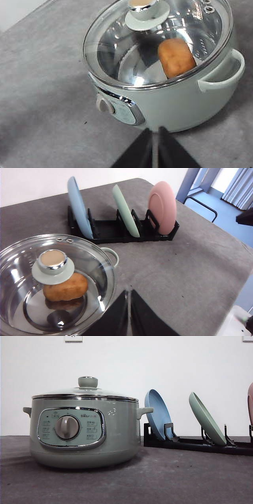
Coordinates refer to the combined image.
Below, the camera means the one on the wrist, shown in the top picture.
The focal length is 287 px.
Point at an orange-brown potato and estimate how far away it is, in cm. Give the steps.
Pixel: (175, 57)
Endpoints: (161, 62), (189, 49)
Apparent size = sqrt((189 - 161)^2 + (62 - 49)^2) = 31 px
True size ≈ 5.0 cm
Distance = focal length * true size / apparent size = 287 * 5.0 / 31 = 46.3 cm
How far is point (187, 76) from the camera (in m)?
0.369
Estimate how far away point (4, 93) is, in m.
0.660
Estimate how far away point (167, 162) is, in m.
0.092
